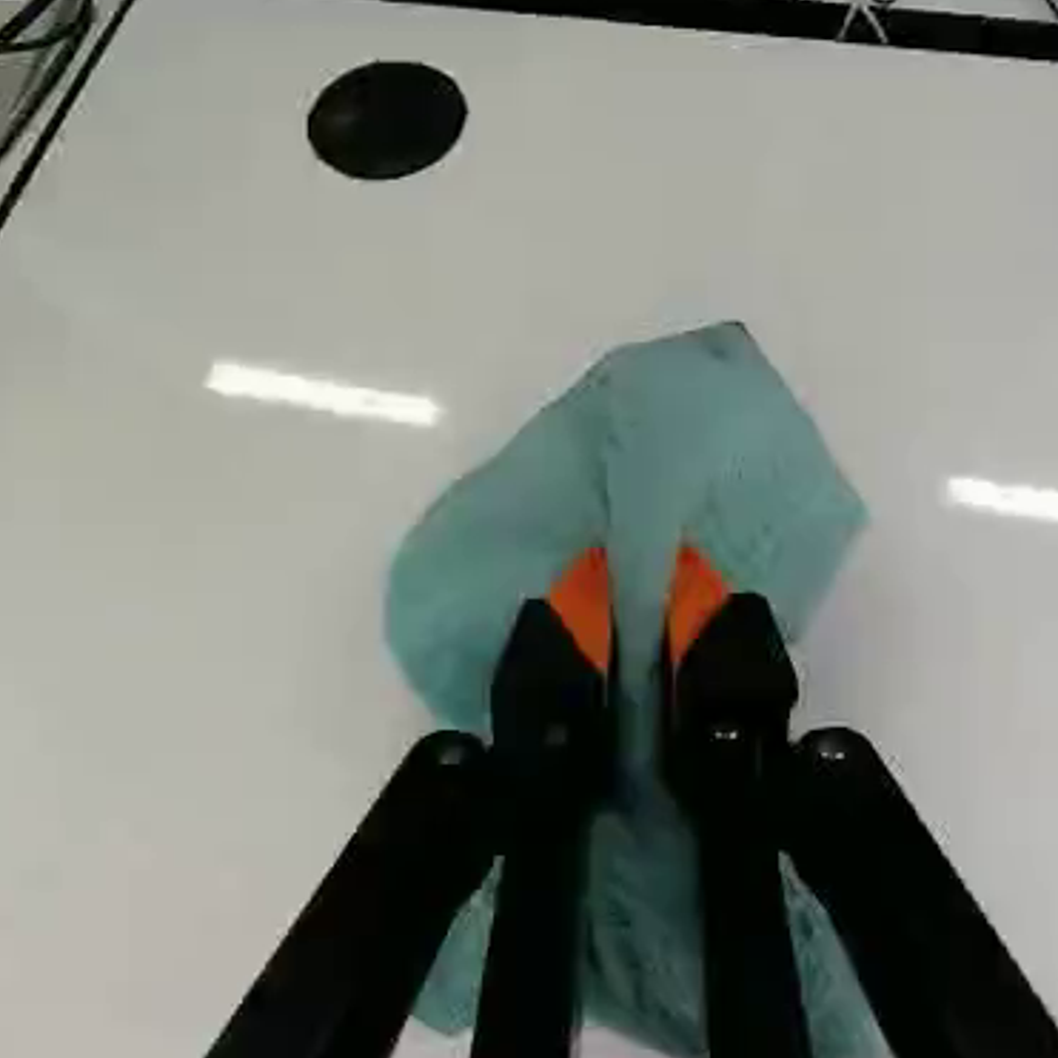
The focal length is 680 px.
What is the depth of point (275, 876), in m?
0.236
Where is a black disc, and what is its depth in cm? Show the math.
Pixel: (389, 121)
Opposite edges: (309, 121), (463, 121)
Span in pixels = 463 − 309 = 154 px
Actual span ≈ 8.6 cm
Distance = focal length × actual span ÷ span in pixels = 680 × 8.6 ÷ 154 = 38.0 cm
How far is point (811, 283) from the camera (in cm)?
34.1
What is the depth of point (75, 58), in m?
0.446
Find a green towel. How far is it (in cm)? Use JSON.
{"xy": [680, 440], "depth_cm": 16.2}
